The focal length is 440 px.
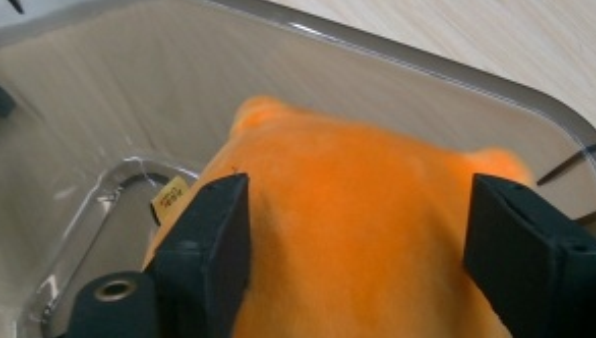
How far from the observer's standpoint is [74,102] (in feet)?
0.933

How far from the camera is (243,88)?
0.289 m

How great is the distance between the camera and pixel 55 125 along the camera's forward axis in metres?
0.278

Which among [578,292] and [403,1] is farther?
[403,1]

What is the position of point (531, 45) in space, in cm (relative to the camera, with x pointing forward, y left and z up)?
(30.9, -16.8, 8.8)

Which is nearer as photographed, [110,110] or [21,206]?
[21,206]

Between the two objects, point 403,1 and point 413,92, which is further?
point 403,1

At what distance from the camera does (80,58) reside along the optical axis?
0.299 meters

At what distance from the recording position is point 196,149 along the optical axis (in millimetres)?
270

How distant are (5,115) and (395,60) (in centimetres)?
25.1

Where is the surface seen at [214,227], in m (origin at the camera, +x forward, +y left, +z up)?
(0.079, 0.015, -0.010)

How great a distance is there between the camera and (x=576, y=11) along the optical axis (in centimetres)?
32.5

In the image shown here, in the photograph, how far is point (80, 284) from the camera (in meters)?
0.238

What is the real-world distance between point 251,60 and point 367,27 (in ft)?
0.281

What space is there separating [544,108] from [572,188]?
0.083 feet

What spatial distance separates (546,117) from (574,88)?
20.4 centimetres

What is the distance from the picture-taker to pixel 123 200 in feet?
0.845
